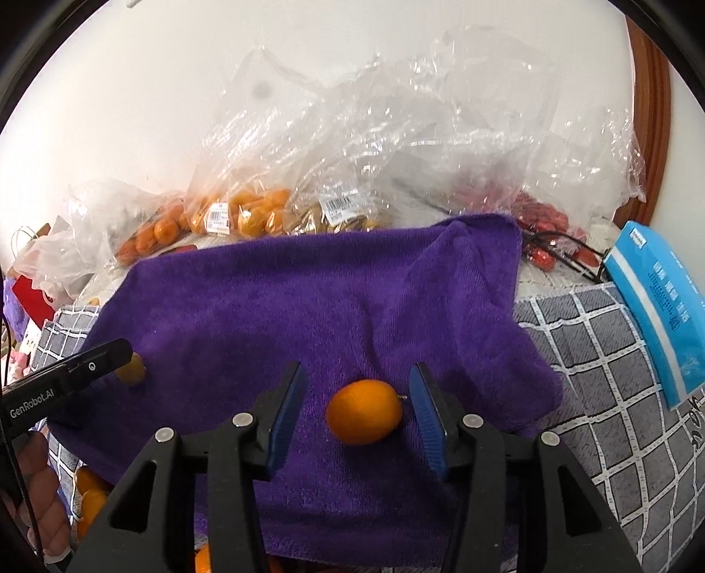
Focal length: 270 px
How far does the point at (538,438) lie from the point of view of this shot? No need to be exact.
6 centimetres.
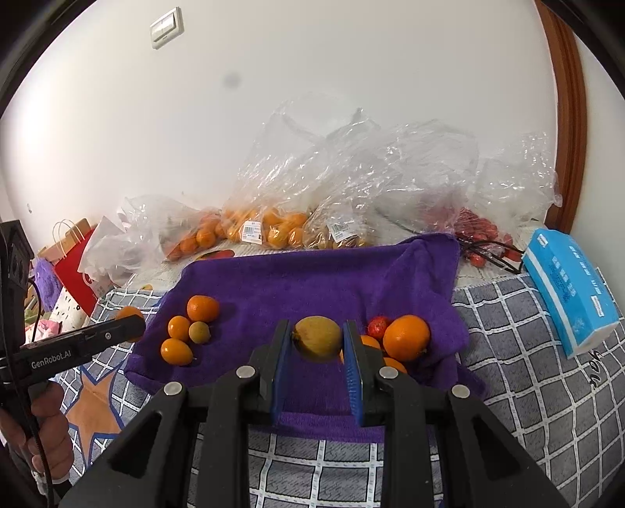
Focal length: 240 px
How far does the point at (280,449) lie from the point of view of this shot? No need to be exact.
16 centimetres.
